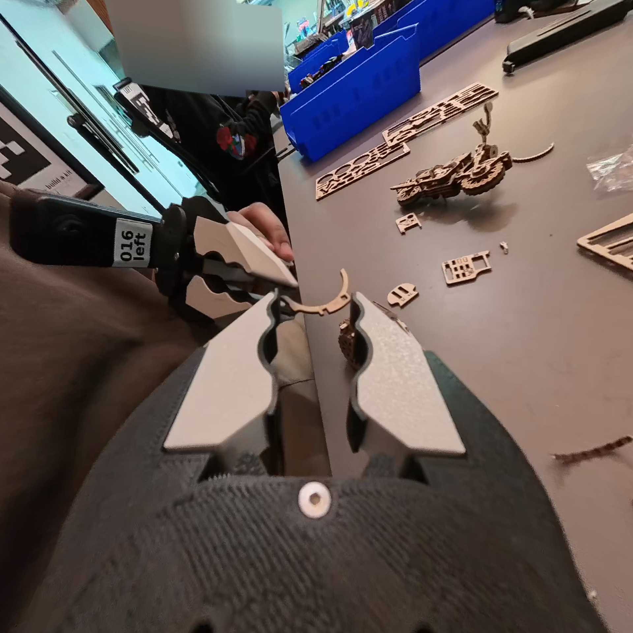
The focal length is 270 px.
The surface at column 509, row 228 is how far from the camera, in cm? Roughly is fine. That's 24 cm.
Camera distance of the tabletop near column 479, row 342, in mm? I'd estimate 186 mm.
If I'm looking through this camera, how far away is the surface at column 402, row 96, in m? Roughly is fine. 0.56 m, roughly.
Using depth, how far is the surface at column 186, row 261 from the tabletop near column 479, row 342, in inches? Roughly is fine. Close to 9 in.
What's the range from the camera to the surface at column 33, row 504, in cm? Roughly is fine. It's roughly 16 cm from the lens.
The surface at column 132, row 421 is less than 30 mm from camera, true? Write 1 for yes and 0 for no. 0
